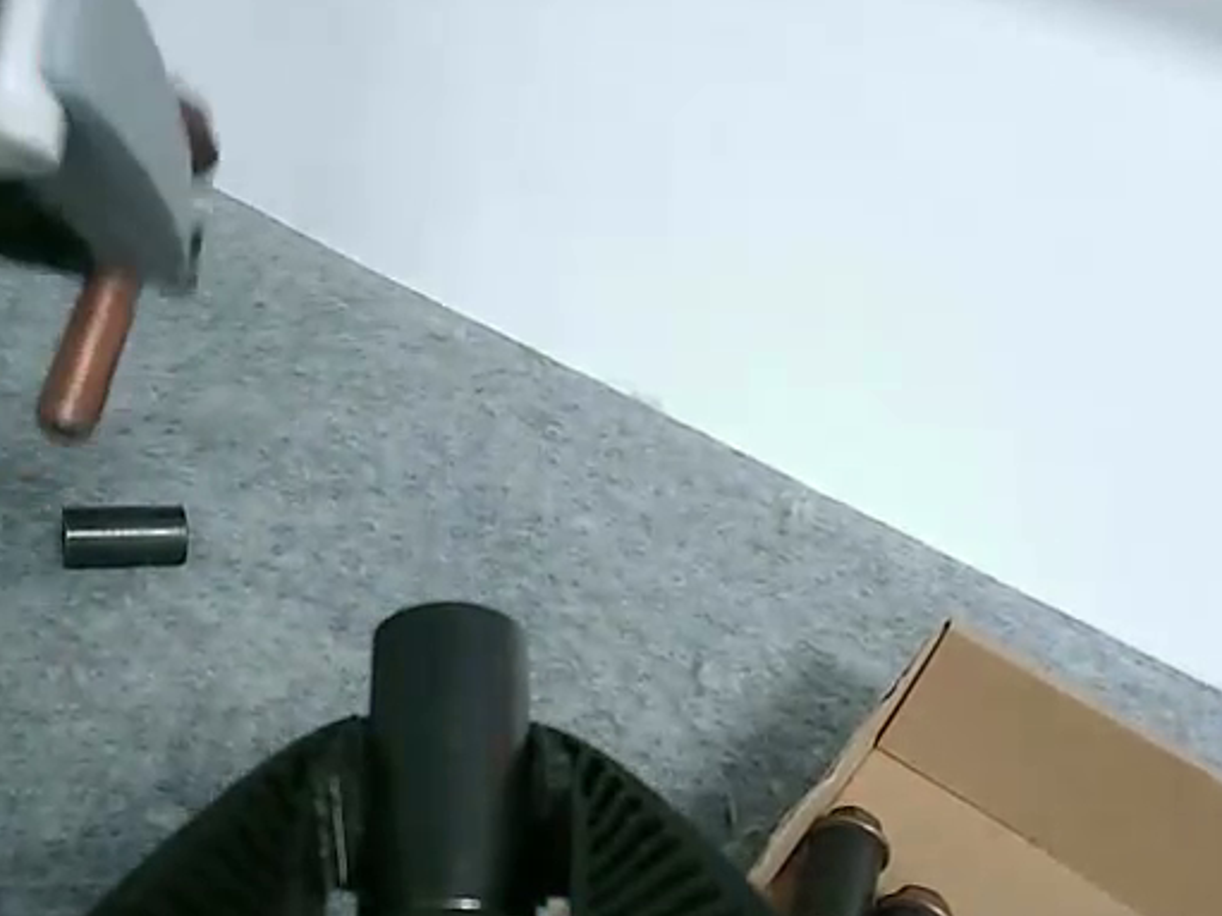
distance the black sleeve at [450, 689] and the spare sleeve at [127, 534]
~20.9 cm
What distance separates the black sleeve at [450, 689] from the camera?
~12.8 cm
For a two-finger grasp, how wide is the spare sleeve at [127, 534]?
~1.8 cm
